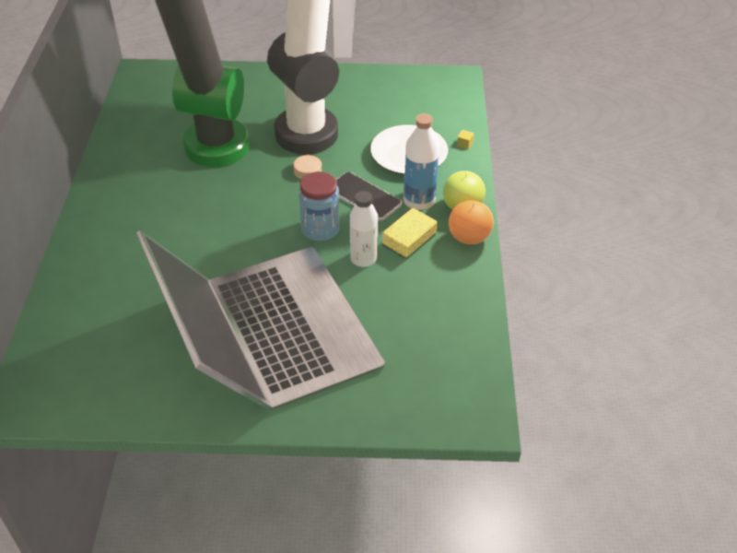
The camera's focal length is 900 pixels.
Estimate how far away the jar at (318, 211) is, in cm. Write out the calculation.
Physical size ≈ 12.9 cm
Edges: (318, 171), (318, 240)
Size in the image = 240 − 171 = 69 px
Distance = focal length × physical size ÷ size in the image = 900 × 12.9 ÷ 69 = 168.3 cm
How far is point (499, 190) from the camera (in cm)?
286.5
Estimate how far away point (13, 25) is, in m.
3.53
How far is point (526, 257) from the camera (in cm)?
265.6
